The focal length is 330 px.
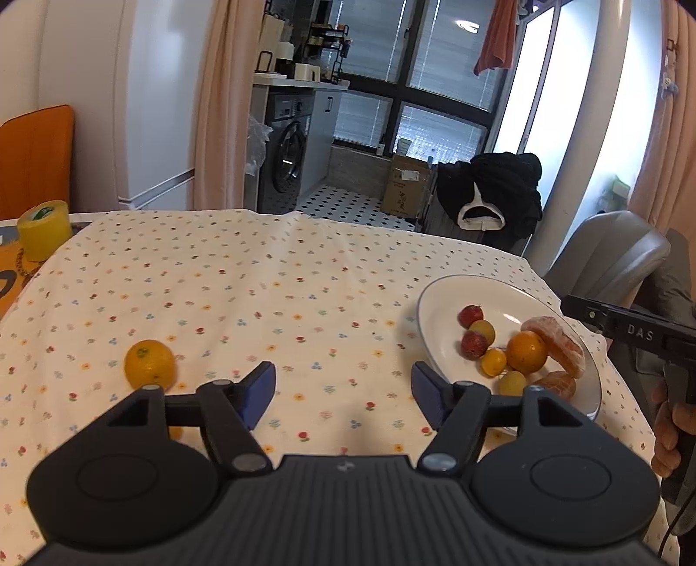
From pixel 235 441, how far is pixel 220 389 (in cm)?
3.1

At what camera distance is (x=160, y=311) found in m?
0.26

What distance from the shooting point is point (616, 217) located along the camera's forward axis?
0.86m

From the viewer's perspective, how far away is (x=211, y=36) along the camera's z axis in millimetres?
738

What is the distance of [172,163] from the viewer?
34.42 inches

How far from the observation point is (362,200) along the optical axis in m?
2.62

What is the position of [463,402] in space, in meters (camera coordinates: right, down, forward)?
(0.035, 0.032, 0.086)

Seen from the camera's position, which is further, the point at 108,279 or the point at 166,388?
the point at 108,279

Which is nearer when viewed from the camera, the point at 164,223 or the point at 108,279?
the point at 108,279

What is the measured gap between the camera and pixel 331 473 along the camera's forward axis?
56 mm

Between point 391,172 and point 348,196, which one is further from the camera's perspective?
point 348,196

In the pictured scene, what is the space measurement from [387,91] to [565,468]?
111.43 inches

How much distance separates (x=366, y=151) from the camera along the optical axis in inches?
102.99

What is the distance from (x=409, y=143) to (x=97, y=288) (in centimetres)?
265.0

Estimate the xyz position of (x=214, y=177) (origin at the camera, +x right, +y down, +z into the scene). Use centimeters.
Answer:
(-47.6, -41.4, 106.2)

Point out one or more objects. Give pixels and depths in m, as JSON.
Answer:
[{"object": "soft matt floral-print cotton tablecloth", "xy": [270, 278], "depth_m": 0.328}, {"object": "glossy round white ceramic plate", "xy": [440, 304], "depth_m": 0.306}, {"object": "small orange", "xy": [148, 363], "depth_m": 0.182}]

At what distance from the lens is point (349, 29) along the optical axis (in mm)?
2091

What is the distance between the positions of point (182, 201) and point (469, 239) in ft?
3.50
